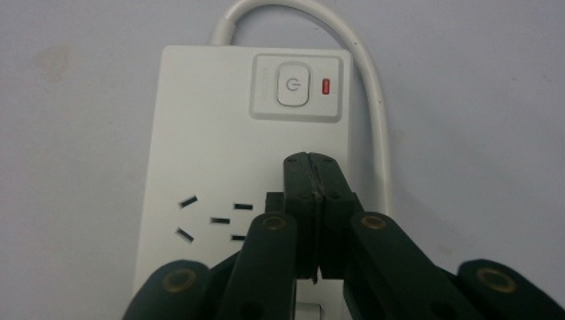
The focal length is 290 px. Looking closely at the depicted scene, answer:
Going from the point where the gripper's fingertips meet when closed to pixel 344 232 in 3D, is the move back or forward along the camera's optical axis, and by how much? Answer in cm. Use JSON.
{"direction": "back", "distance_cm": 3.8}

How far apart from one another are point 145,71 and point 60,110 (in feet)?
0.17

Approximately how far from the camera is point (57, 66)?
0.16 meters

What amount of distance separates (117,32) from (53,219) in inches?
4.15

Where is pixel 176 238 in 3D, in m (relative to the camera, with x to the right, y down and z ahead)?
(-0.043, 0.032, 0.119)

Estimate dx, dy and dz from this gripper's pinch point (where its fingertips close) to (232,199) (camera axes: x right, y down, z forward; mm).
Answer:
(-29, 10, 7)

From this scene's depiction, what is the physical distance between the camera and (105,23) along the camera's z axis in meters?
0.16

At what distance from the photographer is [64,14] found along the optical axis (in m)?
0.16

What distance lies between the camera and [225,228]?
11.8 cm

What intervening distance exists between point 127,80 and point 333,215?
0.454 feet

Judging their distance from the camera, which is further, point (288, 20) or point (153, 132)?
point (288, 20)

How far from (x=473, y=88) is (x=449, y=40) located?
27mm

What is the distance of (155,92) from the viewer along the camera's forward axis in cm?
15.3

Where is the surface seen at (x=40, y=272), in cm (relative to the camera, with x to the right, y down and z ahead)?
(-12.2, 5.7, 14.5)

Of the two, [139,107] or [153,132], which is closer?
[153,132]

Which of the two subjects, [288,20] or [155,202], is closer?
[155,202]

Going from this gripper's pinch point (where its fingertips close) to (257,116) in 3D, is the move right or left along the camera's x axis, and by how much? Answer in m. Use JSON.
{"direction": "left", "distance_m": 0.019}

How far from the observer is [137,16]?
0.16 metres

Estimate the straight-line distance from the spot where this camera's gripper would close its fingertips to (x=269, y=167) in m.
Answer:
0.02

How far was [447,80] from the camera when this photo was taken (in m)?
0.14

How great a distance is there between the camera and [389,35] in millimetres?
149

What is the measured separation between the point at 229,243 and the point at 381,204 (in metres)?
0.07

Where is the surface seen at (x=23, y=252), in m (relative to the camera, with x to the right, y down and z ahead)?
(-0.132, 0.048, 0.147)

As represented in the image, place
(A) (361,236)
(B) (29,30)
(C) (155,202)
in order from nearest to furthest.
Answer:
(A) (361,236)
(C) (155,202)
(B) (29,30)

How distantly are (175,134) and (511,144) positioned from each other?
0.16 metres

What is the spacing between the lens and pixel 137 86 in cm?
15.4

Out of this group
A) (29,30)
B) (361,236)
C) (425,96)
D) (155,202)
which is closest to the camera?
(361,236)
